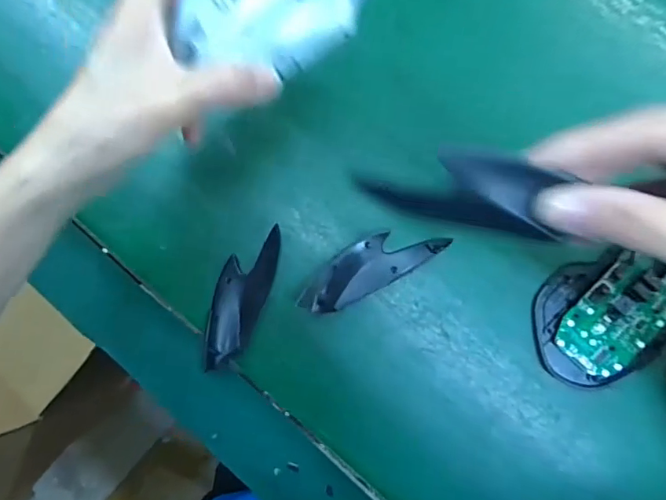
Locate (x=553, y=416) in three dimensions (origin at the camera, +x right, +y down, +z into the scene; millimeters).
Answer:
(138, 105, 332)

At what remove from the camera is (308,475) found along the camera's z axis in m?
0.324

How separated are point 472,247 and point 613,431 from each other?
145mm

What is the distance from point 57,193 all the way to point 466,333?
251 millimetres

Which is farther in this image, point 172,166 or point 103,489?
point 103,489

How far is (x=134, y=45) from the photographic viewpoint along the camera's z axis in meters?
0.207

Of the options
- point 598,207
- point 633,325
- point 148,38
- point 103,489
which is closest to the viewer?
point 598,207

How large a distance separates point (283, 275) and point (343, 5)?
6.76 inches

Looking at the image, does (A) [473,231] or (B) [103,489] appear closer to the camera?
(A) [473,231]

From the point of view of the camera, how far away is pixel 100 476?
110.1 cm

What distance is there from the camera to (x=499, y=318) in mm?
332

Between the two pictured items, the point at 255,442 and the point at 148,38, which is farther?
the point at 255,442

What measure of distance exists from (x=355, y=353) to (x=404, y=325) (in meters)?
0.039

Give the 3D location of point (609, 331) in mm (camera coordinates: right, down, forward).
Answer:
(167, 50, 324)

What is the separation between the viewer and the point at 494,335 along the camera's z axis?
0.332m

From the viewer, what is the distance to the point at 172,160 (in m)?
0.338

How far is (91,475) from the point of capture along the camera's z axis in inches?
42.97

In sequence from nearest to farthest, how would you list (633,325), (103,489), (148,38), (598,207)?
(598,207) < (148,38) < (633,325) < (103,489)

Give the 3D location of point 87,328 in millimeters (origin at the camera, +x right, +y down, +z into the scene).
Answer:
(-167, 53, 323)

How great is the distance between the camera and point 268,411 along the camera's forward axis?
32.9 cm

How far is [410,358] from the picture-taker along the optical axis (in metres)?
0.339

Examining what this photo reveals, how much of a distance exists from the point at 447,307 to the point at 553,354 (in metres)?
0.070

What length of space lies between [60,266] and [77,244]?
1.9 centimetres
